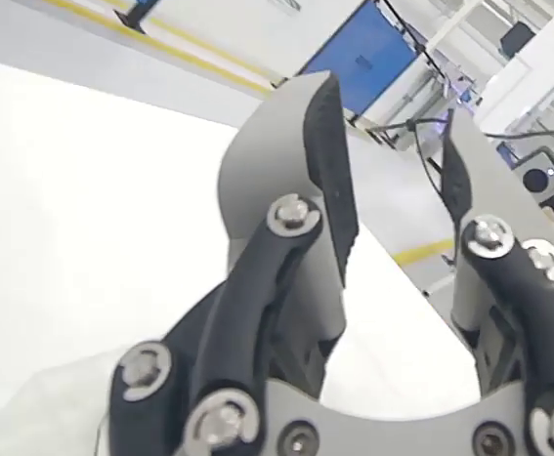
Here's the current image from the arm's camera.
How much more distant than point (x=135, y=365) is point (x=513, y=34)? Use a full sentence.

Taking point (x=135, y=365) as the reference, point (x=513, y=34) is farther away by 5.35m.

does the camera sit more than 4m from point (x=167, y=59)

nope

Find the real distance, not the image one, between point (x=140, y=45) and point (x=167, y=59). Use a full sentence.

A straight line from point (x=140, y=45) to point (x=167, y=59) would be 0.19m long.

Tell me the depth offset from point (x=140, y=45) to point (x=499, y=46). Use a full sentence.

Along the optical axis, point (x=499, y=46) is offset behind point (x=140, y=45) by 3.33m.

